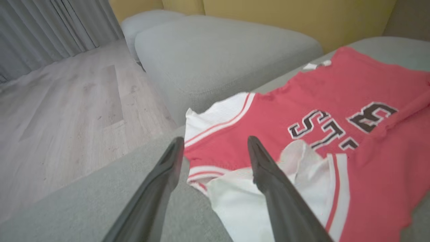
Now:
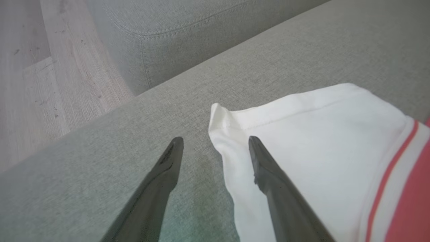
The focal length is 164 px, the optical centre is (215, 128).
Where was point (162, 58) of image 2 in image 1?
[205, 106]
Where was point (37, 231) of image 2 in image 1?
[151, 166]
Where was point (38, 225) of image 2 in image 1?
[152, 164]
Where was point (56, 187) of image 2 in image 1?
[159, 150]
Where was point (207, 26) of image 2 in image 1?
[231, 86]
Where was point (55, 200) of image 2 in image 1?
[160, 155]
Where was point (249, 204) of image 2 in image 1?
hidden
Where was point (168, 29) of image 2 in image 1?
[209, 90]
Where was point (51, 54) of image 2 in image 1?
[124, 118]
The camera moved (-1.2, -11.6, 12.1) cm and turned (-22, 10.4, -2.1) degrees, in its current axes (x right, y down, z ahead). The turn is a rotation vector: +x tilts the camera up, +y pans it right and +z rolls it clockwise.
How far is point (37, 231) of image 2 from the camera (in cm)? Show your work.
In image 1: (151, 166)
Lens distortion: too large to triangulate
Estimated depth ~ 11.0 cm
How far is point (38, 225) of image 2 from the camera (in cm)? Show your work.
In image 1: (152, 164)
Lens distortion: too large to triangulate
Estimated depth ~ 11.2 cm
